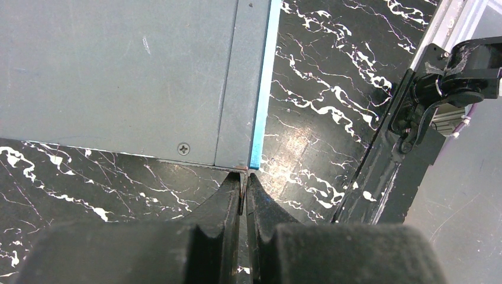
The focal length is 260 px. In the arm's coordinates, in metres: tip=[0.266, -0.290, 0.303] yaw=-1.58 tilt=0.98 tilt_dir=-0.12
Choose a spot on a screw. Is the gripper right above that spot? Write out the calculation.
Screw: pixel (184, 149)
Going straight down, the gripper lands at: (218, 170)
Gap right in the image ≈ -0.030 m
Gap up in the image ≈ 0.012 m
Image right, in the arm's axes = (cos(yaw), sin(yaw)) = (cos(-1.58), sin(-1.58)) = (-0.009, -1.000)
Image up, in the arm's axes = (-sin(yaw), cos(yaw)) = (1.000, -0.009)
Move = gap right × image right + gap up × image up = -0.030 × (-0.009, -1.000) + 0.012 × (1.000, -0.009) = (0.012, 0.030) m
Goal = tip + move = (0.266, -0.290) + (0.012, 0.030) = (0.278, -0.260) m
Length of the move = √(0.012² + 0.030²) = 0.032 m
Lined up (within 0.02 m)? 0.032 ≥ 0.02, so no
